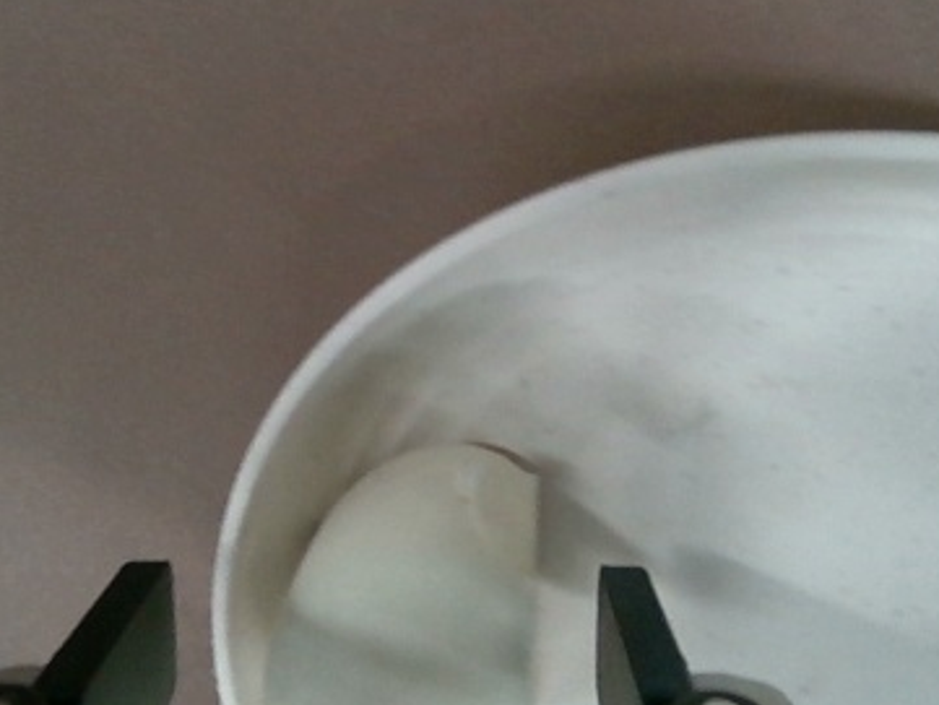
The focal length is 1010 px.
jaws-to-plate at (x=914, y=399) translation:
0.080 meters right, 0.044 meters up, 0.011 meters back
